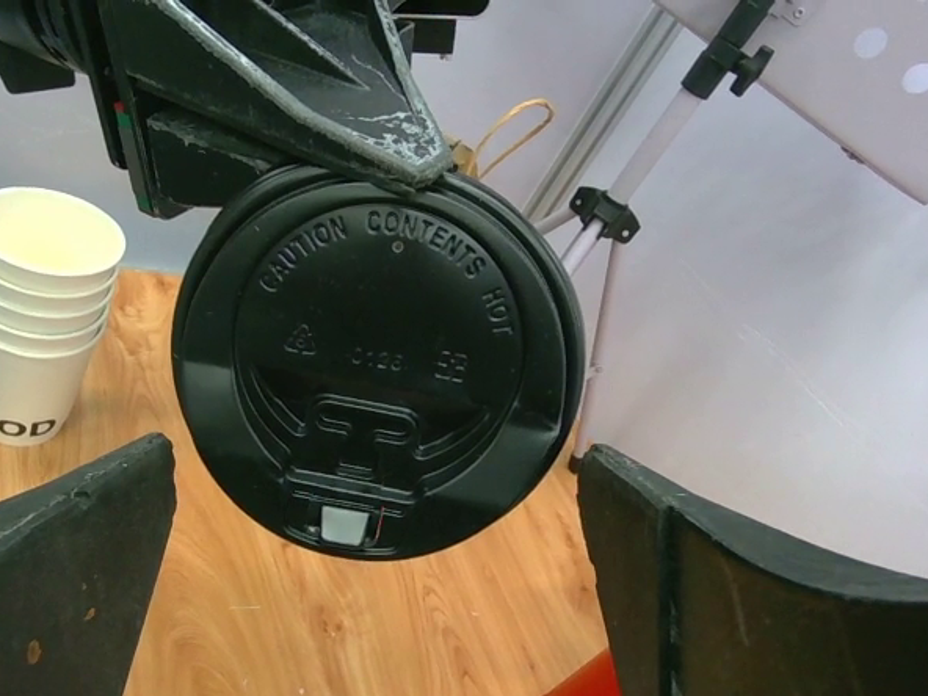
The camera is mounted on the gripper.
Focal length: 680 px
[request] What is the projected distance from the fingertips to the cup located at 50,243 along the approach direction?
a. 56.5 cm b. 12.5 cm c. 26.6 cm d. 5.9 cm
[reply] c.
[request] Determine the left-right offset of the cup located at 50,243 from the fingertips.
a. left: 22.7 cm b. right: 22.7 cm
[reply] a.
